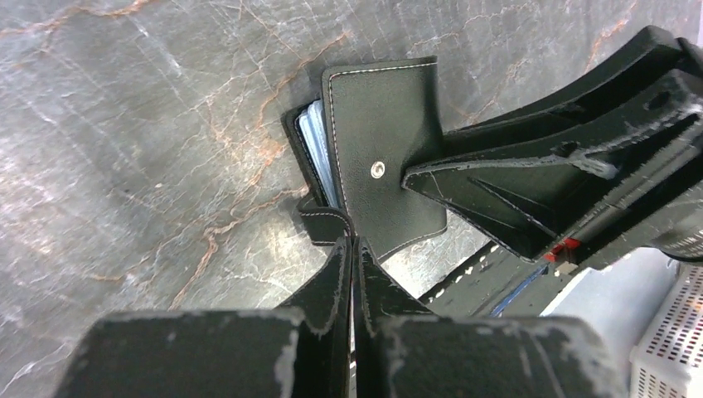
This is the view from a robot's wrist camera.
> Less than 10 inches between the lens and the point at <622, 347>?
no
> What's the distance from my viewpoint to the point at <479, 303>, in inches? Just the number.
11.6
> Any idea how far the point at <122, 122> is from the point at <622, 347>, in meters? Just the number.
0.712
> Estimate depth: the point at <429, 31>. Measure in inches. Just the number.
8.1
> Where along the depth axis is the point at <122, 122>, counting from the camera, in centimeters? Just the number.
13.0
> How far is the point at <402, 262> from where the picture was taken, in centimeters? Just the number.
23.1
